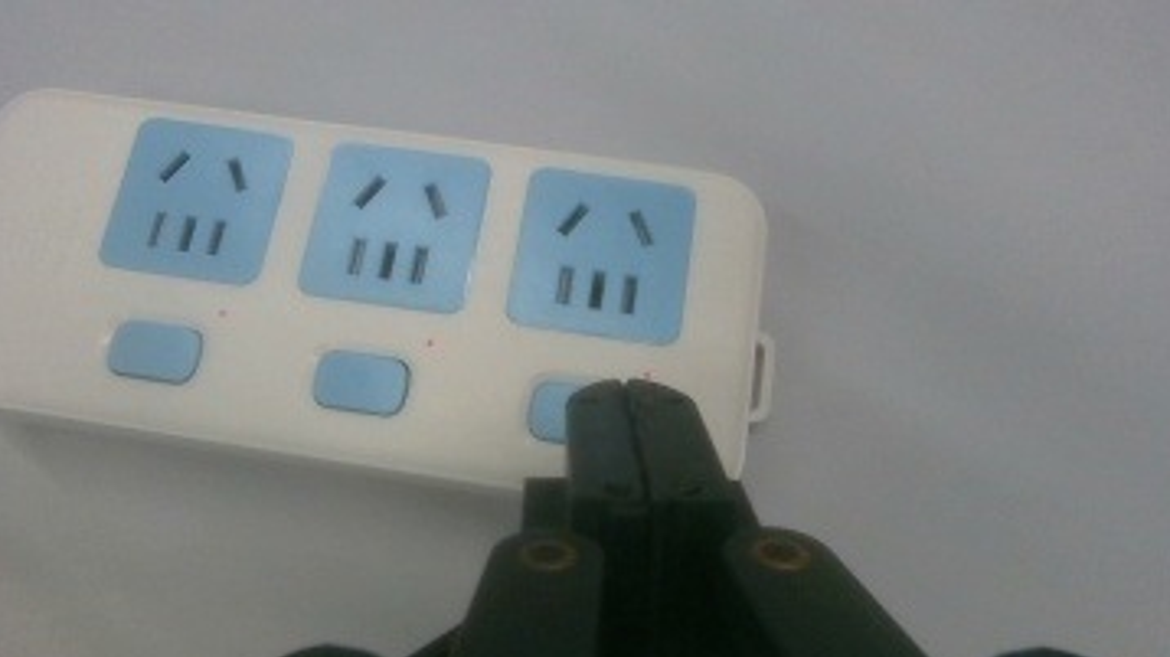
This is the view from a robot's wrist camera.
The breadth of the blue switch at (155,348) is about 12mm.
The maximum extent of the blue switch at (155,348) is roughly 17mm.
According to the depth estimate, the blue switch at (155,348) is 138mm from the camera.
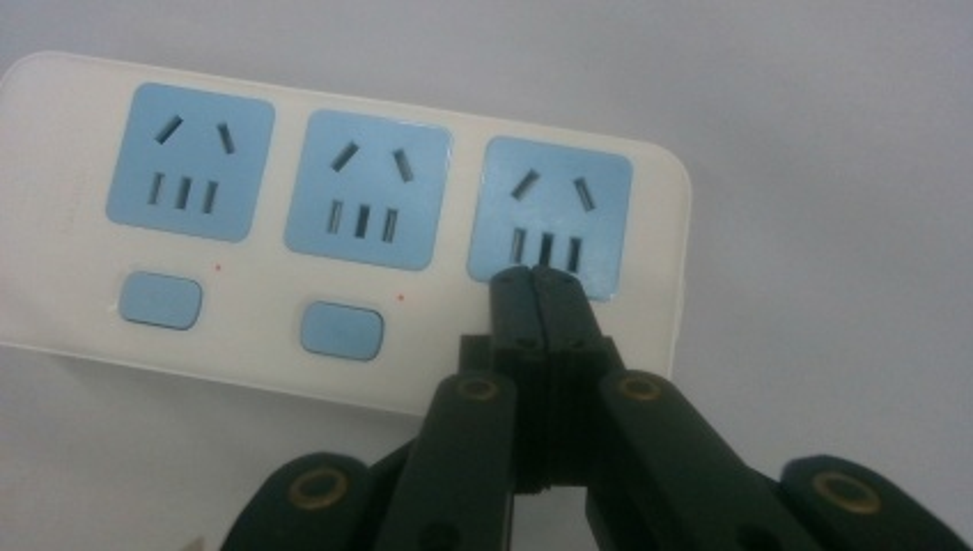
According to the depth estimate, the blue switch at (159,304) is 111mm from the camera.
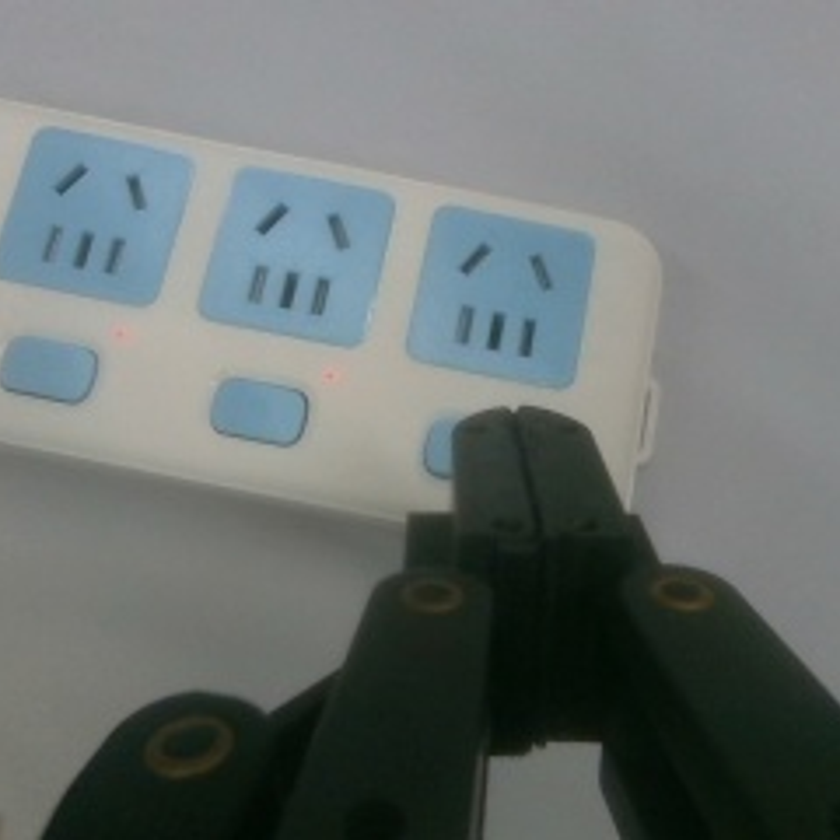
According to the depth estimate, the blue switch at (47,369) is 146mm from the camera.
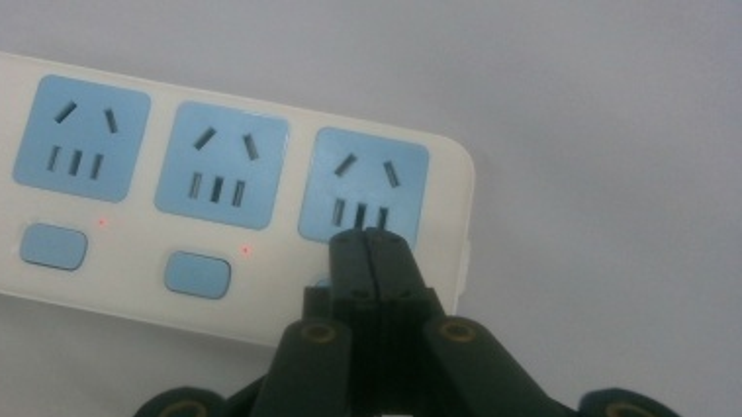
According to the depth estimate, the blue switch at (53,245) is 120mm from the camera.
